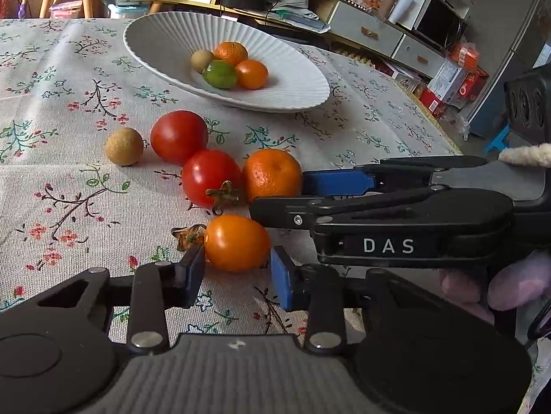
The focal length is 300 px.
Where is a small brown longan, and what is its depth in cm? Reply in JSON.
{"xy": [124, 146], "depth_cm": 17.5}
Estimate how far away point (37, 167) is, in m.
0.161
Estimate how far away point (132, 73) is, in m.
0.264
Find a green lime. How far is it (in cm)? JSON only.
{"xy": [220, 74], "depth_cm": 26.2}
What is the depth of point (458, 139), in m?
1.488
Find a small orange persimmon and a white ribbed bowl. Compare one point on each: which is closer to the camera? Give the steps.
Small orange persimmon: pixel (237, 243), depth: about 14.6 cm
White ribbed bowl: pixel (165, 38), depth: about 27.7 cm
Depths: 14.6 < 27.7
Answer: small orange persimmon
